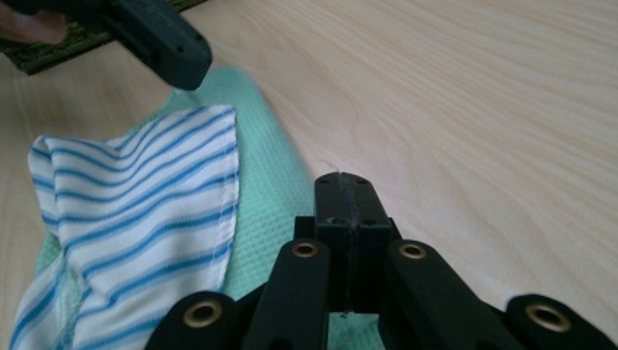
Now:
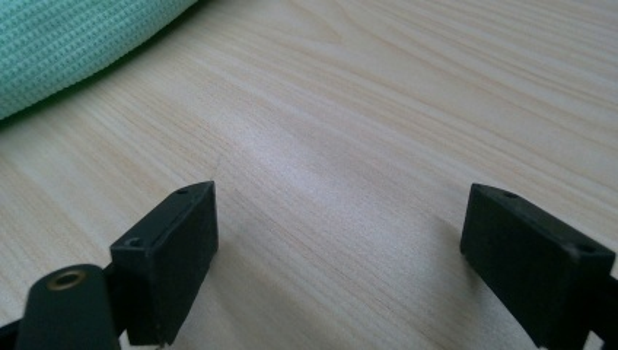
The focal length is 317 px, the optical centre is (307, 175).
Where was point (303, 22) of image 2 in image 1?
[489, 247]
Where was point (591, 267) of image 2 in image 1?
on the gripper
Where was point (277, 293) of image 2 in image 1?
out of view
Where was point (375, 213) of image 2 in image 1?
out of view
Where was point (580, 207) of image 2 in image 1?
out of view
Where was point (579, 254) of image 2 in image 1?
on the gripper
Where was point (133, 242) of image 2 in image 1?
on the gripper
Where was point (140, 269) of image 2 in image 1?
on the gripper
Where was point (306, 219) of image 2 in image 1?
out of view
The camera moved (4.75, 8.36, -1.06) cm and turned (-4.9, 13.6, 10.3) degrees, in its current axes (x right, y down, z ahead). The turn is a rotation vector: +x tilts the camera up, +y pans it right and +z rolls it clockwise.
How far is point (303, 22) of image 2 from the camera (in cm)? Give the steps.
In image 1: (489, 247)
Lens distortion: small
Corrected for the turn = (489, 247) rotated by (4.9, -13.6, -10.3) degrees = (405, 190)
Shift in y = 190 − 22 = 168 px
Pixels from centre = 190 − 175 = 15 px
Depth = (focal length × move down − pixels from centre × move ahead) ÷ shift = (317 × 8.36 − 15 × (-1.06)) ÷ 168 = (2650.12 − (-15.9)) ÷ 168 = 2666.02 ÷ 168 = 15.9 cm
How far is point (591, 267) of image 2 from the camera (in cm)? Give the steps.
In image 1: it moves with the camera, so can't triangulate
Depth ≈ 5.5 cm
